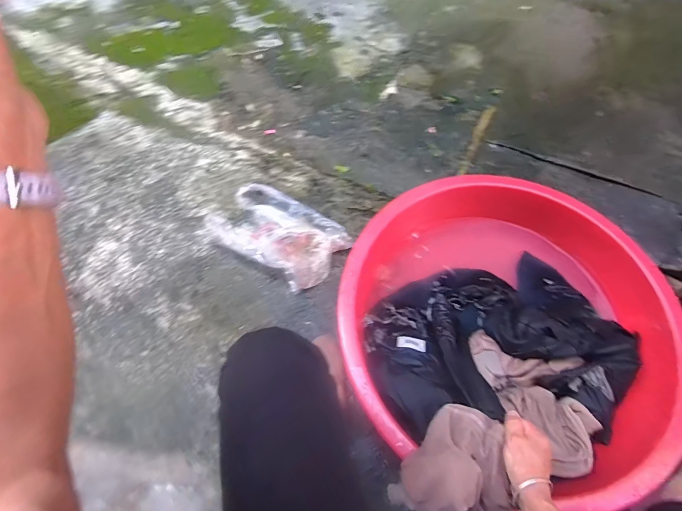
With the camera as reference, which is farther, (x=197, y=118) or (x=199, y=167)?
(x=197, y=118)

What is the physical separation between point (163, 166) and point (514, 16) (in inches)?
55.66

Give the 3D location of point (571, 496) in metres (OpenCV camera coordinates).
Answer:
(0.422, 0.441, 0.679)

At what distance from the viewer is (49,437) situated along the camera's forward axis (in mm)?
232

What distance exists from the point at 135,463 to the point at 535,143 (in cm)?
136.5

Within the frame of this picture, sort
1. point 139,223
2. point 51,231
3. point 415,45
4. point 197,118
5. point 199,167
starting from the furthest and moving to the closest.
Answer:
point 415,45 → point 197,118 → point 199,167 → point 139,223 → point 51,231

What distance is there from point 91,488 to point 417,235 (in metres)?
0.882

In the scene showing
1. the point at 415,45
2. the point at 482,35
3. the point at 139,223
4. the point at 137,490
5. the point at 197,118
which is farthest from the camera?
the point at 482,35

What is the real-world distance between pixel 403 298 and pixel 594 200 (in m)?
0.770

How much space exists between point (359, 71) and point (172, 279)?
0.979 m

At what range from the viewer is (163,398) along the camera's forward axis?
31.59 inches

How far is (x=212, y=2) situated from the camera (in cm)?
150.9

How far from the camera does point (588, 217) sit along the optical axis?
835 mm

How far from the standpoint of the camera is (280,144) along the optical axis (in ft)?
4.031

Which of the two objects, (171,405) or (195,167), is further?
(195,167)

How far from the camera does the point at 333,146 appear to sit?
1245 millimetres

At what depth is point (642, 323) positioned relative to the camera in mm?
799

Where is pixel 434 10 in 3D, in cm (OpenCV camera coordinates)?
(39.0, -101.8, 154.6)

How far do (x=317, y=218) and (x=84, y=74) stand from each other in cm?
104.1

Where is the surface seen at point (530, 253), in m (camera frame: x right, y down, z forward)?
(0.485, -0.005, 0.953)

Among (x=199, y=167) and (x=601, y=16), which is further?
(x=601, y=16)

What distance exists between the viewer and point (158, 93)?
1287mm

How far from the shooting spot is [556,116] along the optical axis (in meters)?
1.259
